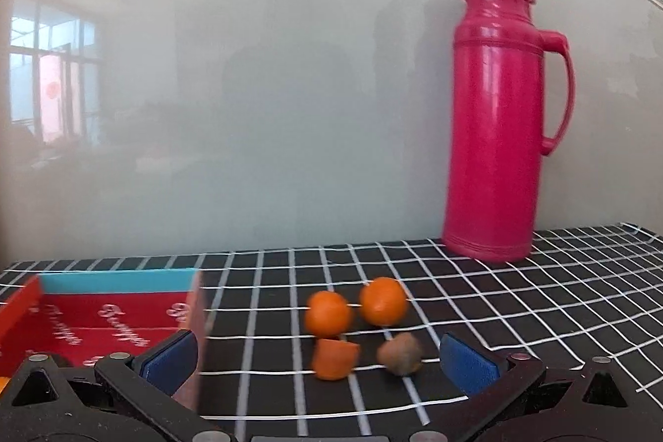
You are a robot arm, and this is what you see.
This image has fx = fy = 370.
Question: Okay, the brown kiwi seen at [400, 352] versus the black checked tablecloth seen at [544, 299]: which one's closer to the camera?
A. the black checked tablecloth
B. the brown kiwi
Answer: B. the brown kiwi

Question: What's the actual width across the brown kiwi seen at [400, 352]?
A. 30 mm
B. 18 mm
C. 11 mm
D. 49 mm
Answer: A. 30 mm

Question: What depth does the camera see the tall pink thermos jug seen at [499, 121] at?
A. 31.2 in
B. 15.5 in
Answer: B. 15.5 in

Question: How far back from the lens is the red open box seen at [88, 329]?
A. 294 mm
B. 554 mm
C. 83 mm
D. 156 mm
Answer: A. 294 mm

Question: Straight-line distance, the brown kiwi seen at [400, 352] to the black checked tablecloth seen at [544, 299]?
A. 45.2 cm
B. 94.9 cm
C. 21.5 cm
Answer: C. 21.5 cm

